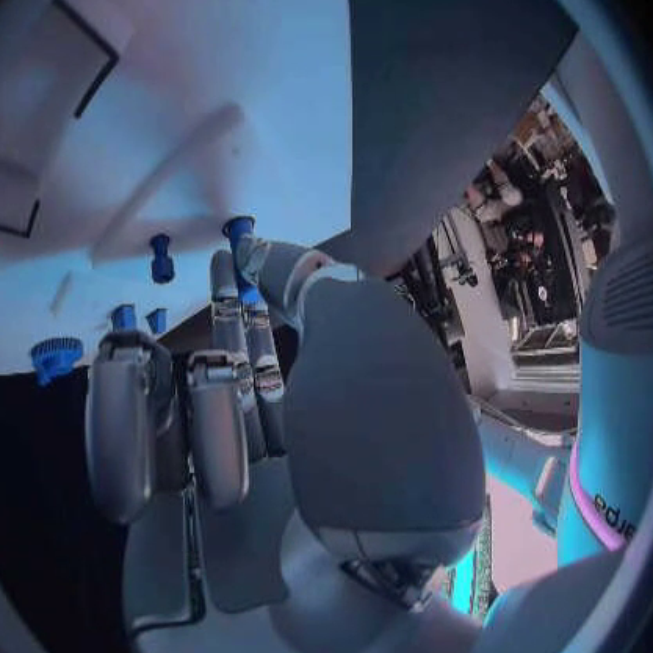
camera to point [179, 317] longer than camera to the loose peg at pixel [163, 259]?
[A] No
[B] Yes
[B] Yes
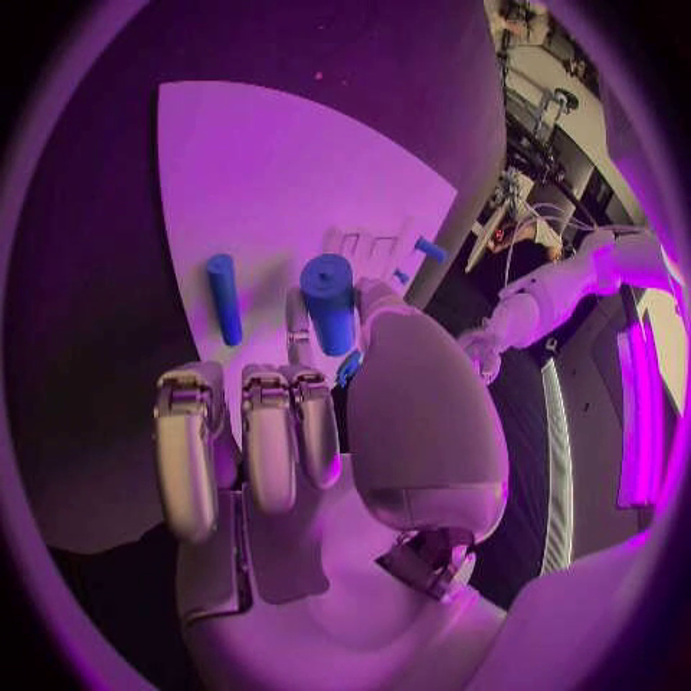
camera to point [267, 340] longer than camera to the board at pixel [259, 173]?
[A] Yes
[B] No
[A] Yes
